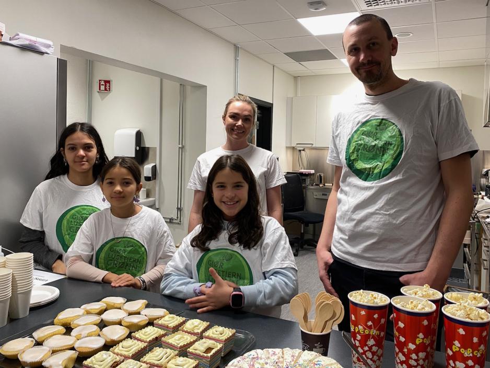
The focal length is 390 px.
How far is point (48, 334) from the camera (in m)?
1.04
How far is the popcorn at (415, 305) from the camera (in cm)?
78.6
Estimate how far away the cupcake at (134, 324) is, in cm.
110.0
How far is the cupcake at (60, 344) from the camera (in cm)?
98.1
